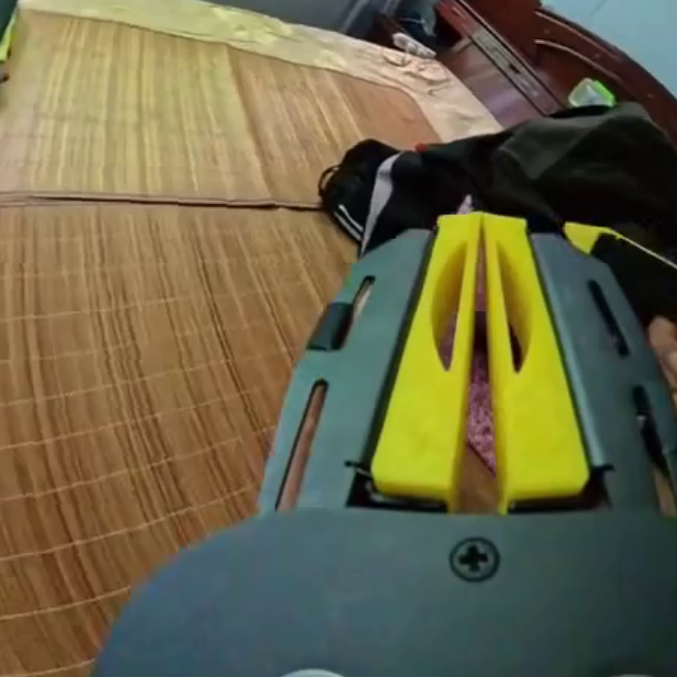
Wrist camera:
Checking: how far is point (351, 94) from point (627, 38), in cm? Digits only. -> 123.7
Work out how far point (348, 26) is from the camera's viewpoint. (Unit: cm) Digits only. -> 203.1
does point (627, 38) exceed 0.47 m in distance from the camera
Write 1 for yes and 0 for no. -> 1
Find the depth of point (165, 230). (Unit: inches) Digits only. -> 28.2
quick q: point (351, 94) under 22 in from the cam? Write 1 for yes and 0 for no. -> 0
